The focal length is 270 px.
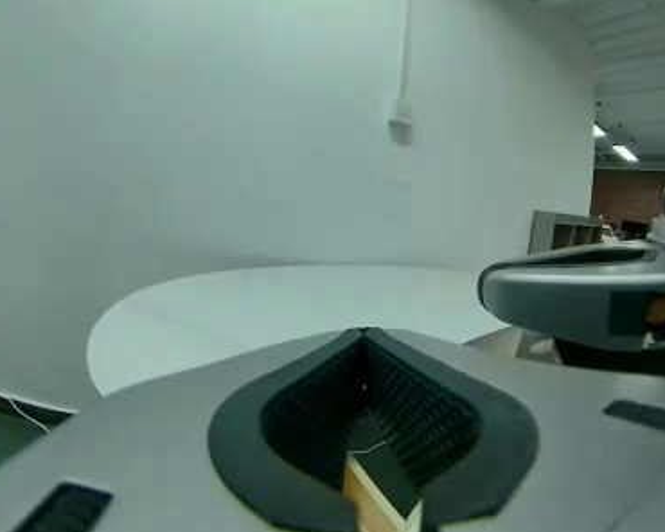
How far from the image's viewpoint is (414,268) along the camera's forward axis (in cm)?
100.9

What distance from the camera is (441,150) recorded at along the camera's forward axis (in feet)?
3.147

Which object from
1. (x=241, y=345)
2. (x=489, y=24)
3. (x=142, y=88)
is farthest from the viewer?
(x=489, y=24)

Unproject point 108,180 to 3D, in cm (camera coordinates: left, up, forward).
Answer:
(66.2, 21.2, 65.1)

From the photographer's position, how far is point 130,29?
510 mm

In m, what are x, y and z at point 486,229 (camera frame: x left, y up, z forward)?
(-0.729, 0.151, 1.164)

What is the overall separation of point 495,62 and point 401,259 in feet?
3.489

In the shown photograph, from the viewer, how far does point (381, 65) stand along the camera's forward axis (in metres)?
0.777

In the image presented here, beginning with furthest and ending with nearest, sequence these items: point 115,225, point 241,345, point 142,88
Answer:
point 115,225, point 142,88, point 241,345

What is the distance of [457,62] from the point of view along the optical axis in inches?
33.75

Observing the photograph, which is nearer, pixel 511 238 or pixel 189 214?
pixel 189 214

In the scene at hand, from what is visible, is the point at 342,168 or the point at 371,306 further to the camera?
the point at 342,168

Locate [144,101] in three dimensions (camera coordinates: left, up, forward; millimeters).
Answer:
(562, 442, 609)

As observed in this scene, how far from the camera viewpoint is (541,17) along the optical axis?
3.009ft

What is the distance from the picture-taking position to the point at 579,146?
4.332ft

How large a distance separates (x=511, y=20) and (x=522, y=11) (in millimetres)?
172

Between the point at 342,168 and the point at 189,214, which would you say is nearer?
the point at 189,214

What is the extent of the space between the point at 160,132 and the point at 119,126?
13.0 cm

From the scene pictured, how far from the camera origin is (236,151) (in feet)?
2.434

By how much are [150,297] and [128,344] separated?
0.176 metres

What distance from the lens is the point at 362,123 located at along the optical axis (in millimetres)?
829

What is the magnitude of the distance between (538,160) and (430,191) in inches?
32.50

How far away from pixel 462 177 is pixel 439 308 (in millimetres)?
660
